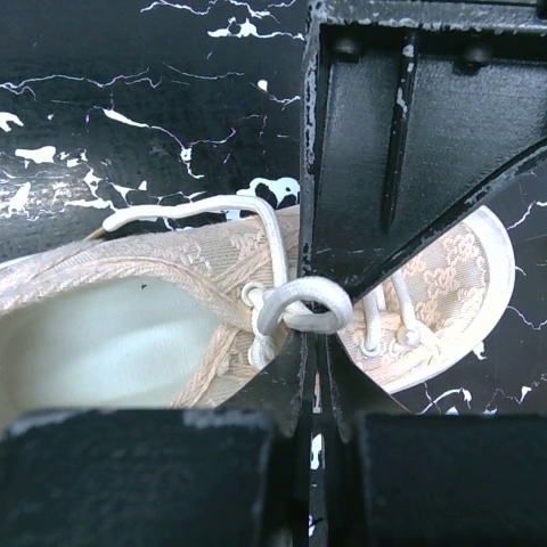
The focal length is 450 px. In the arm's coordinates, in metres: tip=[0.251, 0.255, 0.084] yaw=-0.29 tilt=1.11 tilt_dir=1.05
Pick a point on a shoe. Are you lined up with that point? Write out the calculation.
Shoe: at (152, 319)
Where the gripper would land if lowered vertically: (255, 345)
Error right in the picture ≈ -0.050 m
Error up in the picture ≈ 0.007 m
Picture right, in the arm's axes = (cos(yaw), sin(yaw)) = (cos(-0.29), sin(-0.29)) = (0.958, -0.286)
Picture up, in the arm's axes = (-sin(yaw), cos(yaw)) = (0.286, 0.958)
Move = error right * picture right + error up * picture up = -0.050 * (0.958, -0.286) + 0.007 * (0.286, 0.958) = (-0.046, 0.021) m
Goal = tip + move = (0.251, 0.255) + (-0.046, 0.021) = (0.205, 0.276) m
Length of the move = sqrt((-0.046)^2 + 0.021^2) = 0.051 m
Lined up (within 0.02 m)? 0.051 >= 0.02, so no
